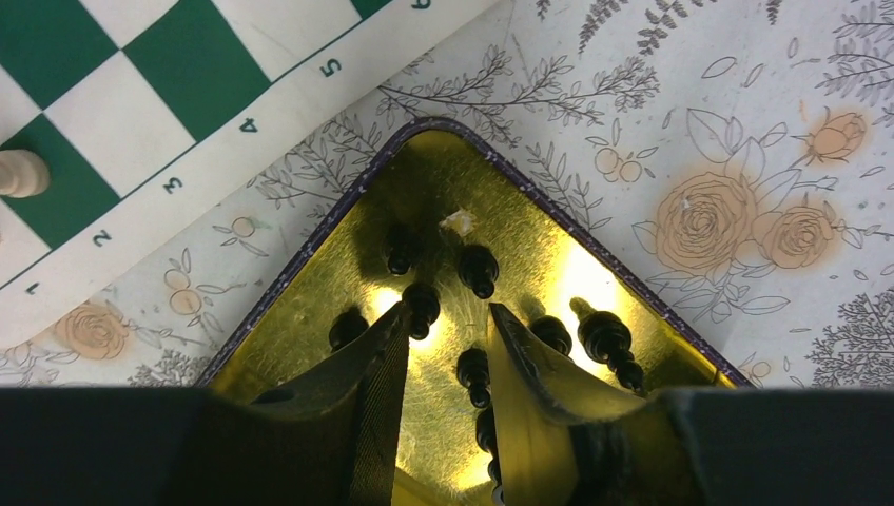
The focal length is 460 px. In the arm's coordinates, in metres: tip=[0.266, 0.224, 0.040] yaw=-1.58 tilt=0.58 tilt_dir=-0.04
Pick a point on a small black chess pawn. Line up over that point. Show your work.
Small black chess pawn: pixel (473, 374)
Going straight down, the gripper lands at: (448, 281)
Error right in the picture ≈ 0.009 m
Error up in the picture ≈ -0.037 m
Picture right, in the arm's axes = (cos(yaw), sin(yaw)) = (cos(-1.58), sin(-1.58)) = (-0.009, -1.000)
Picture up, in the arm's axes = (-sin(yaw), cos(yaw)) = (1.000, -0.009)
Move = error right × picture right + error up × picture up = 0.009 × (-0.009, -1.000) + (-0.037) × (1.000, -0.009) = (-0.037, -0.009) m
New position = tip + move = (0.266, 0.224) + (-0.037, -0.009) = (0.229, 0.215) m
Distance to move = √((-0.037)² + (-0.009)²) = 0.038 m
Lined up already (within 0.02 m)? 0.038 ≥ 0.02, so no
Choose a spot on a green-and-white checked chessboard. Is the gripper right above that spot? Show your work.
Green-and-white checked chessboard: pixel (162, 92)
Going straight down, the gripper lands at: (448, 281)
Error right in the picture ≈ -0.099 m
Error up in the picture ≈ 0.071 m
Picture right, in the arm's axes = (cos(yaw), sin(yaw)) = (cos(-1.58), sin(-1.58)) = (-0.009, -1.000)
Picture up, in the arm's axes = (-sin(yaw), cos(yaw)) = (1.000, -0.009)
Move = error right × picture right + error up × picture up = -0.099 × (-0.009, -1.000) + 0.071 × (1.000, -0.009) = (0.072, 0.098) m
New position = tip + move = (0.266, 0.224) + (0.072, 0.098) = (0.338, 0.322) m
Distance to move = √(0.072² + 0.098²) = 0.122 m
Lined up (within 0.02 m)? 0.122 ≥ 0.02, so no
